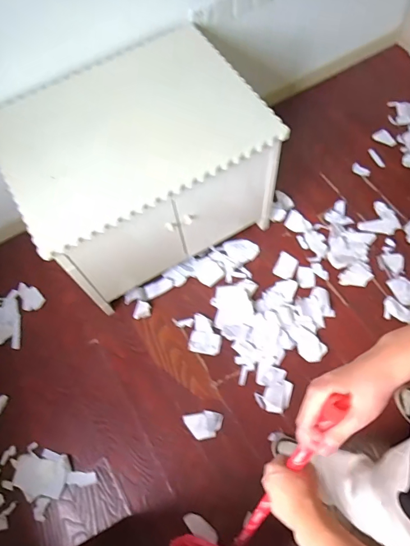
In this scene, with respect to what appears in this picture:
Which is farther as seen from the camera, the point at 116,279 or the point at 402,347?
the point at 116,279

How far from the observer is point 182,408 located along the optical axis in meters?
1.342

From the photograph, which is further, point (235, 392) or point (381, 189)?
point (381, 189)

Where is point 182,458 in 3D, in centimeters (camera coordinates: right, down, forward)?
(-7.5, 62.3, 126.8)

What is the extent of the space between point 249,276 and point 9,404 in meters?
1.019

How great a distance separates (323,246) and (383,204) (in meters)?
0.335

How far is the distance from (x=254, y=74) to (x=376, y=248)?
90.2 cm

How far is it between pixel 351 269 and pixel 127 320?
89.4 cm

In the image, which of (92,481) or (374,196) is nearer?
(92,481)

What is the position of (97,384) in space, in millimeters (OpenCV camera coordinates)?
(-393, 409, 1398)

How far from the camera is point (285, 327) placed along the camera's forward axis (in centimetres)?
142.0

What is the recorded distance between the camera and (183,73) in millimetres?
1338

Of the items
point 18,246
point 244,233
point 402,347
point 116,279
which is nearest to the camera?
point 402,347

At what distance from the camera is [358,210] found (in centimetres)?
163.5

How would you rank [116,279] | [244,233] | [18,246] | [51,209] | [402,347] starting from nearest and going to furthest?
[402,347]
[51,209]
[116,279]
[244,233]
[18,246]

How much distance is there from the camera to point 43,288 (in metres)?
1.580

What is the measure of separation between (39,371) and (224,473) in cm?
77.5

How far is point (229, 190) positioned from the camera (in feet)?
4.915

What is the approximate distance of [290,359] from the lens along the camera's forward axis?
1.370m

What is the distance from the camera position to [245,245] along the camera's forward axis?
1.575 m

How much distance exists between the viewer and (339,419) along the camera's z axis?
41.9cm

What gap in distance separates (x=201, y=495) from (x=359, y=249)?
42.56 inches

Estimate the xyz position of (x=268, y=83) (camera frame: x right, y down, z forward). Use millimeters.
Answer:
(282, -837, 1751)
